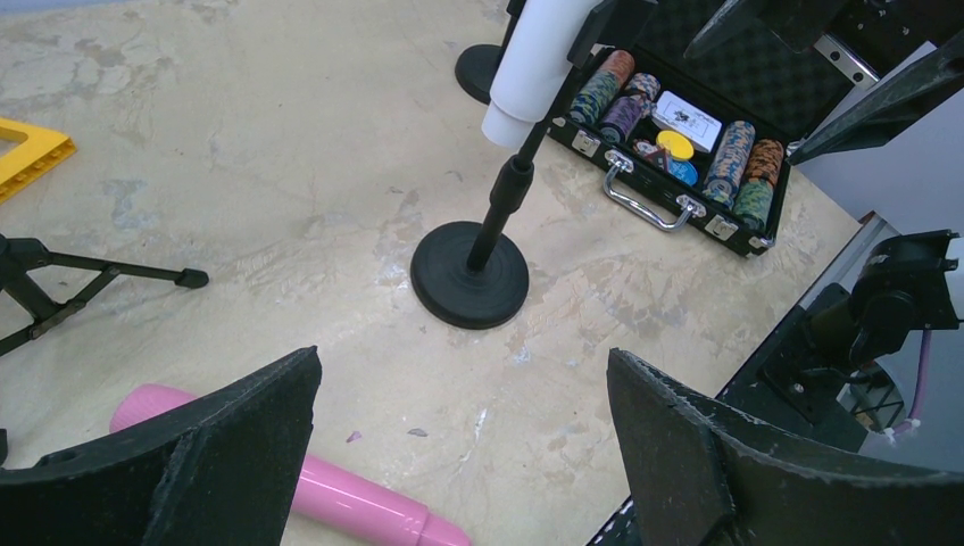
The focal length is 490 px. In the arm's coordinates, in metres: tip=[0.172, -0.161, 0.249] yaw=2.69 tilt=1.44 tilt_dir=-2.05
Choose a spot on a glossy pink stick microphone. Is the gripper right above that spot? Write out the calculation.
Glossy pink stick microphone: pixel (339, 499)
Spot straight below the gripper: (394, 490)
Gap right in the picture ≈ -0.034 m
Gap up in the picture ≈ -0.009 m
Picture right, in the arm's axes = (cos(yaw), sin(yaw)) = (cos(2.69), sin(2.69)) = (-0.900, 0.436)
Picture up, in the arm's axes = (-sin(yaw), cos(yaw)) = (-0.436, -0.900)
Move = gap right × picture right + gap up × picture up = -0.034 × (-0.900, 0.436) + (-0.009) × (-0.436, -0.900) = (0.035, -0.007) m
Target = tip + move = (0.172, -0.161) + (0.035, -0.007) = (0.207, -0.168) m
Length of the move = √(0.035² + (-0.007)²) = 0.036 m
Lined up (within 0.02 m)? 0.036 ≥ 0.02, so no
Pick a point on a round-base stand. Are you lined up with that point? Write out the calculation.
Round-base stand: pixel (473, 298)
Spot straight below the gripper: (394, 490)
Gap right in the picture ≈ 0.052 m
Gap up in the picture ≈ 0.162 m
Picture right, in the arm's axes = (cos(yaw), sin(yaw)) = (cos(2.69), sin(2.69)) = (-0.900, 0.436)
Picture up, in the arm's axes = (-sin(yaw), cos(yaw)) = (-0.436, -0.900)
Move = gap right × picture right + gap up × picture up = 0.052 × (-0.900, 0.436) + 0.162 × (-0.436, -0.900) = (-0.117, -0.123) m
Target = tip + move = (0.172, -0.161) + (-0.117, -0.123) = (0.055, -0.284) m
Length of the move = √((-0.117)² + (-0.123)²) = 0.170 m
Lined up (within 0.02 m)? 0.170 ≥ 0.02, so no
